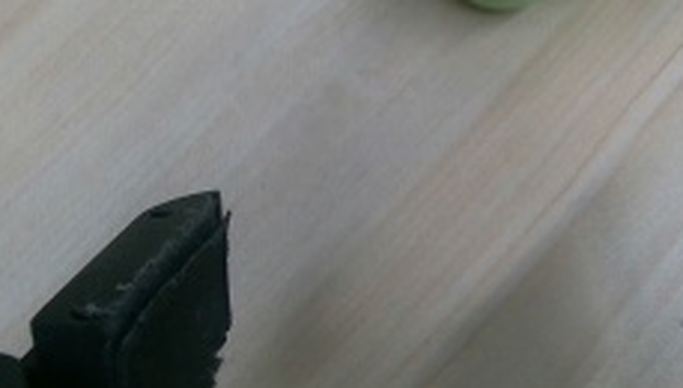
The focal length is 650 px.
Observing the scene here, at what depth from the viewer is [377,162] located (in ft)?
0.427

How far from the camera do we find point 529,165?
12.8 cm

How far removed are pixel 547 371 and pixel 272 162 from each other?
6.7 cm

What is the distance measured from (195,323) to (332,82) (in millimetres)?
66

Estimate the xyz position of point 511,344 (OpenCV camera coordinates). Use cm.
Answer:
(3.3, 2.9, 12.2)

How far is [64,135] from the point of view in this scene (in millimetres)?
136

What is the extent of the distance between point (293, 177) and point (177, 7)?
0.147 feet

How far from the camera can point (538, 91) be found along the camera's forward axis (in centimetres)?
13.1

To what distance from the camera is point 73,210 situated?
0.133 meters

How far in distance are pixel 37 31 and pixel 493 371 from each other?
116 mm

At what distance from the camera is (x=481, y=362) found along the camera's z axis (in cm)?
12.1

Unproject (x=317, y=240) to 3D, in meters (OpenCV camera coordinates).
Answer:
(-0.004, 0.009, 0.128)

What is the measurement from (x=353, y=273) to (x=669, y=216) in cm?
6.4

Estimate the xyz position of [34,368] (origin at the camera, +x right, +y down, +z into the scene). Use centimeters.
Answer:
(-3.1, 1.8, 6.8)

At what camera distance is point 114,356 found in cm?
6.6

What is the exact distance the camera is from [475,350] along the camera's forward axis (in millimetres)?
122

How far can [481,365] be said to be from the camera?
12.1cm

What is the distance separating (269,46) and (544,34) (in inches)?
2.27
